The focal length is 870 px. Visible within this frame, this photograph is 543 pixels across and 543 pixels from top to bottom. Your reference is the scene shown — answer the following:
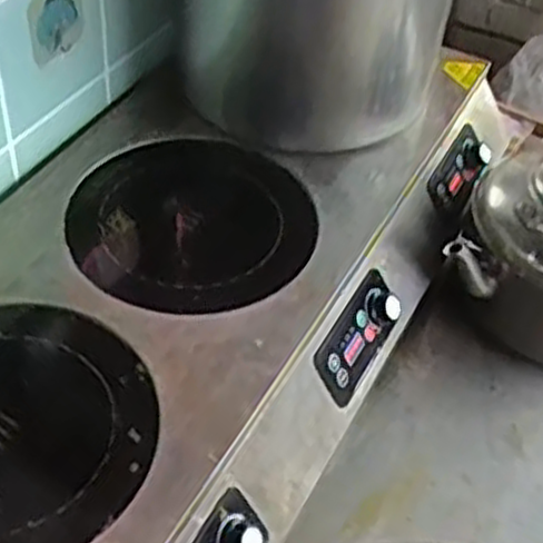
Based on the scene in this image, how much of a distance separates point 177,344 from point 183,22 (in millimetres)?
359

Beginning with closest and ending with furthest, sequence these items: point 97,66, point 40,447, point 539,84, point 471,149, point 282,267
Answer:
1. point 40,447
2. point 282,267
3. point 97,66
4. point 471,149
5. point 539,84

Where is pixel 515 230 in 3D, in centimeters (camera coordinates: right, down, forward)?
(24.7, -4.2, 88.2)

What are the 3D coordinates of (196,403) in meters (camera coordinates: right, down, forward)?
(-0.060, 0.104, 0.687)

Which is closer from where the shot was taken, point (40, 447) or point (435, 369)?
point (40, 447)

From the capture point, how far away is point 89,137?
0.883 m

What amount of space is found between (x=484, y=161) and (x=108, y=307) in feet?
1.654

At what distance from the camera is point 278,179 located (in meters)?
0.858

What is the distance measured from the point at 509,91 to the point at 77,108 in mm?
743

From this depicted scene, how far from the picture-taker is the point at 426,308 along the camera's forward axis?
95.6 cm

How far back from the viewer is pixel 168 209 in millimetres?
1106

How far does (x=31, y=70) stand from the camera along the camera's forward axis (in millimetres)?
800

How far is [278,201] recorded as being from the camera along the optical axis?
856 mm

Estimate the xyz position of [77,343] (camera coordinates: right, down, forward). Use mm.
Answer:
(-162, 59, 718)

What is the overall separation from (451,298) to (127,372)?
39.1 centimetres

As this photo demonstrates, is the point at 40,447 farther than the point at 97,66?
No

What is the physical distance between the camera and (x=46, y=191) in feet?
2.743

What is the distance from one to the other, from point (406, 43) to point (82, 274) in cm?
42.8

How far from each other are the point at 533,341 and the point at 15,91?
0.586 m

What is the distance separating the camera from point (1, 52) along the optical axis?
2.473ft

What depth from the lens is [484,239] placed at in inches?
35.45

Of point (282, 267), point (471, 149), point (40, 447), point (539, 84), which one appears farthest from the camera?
point (539, 84)

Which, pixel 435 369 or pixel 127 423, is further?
pixel 435 369
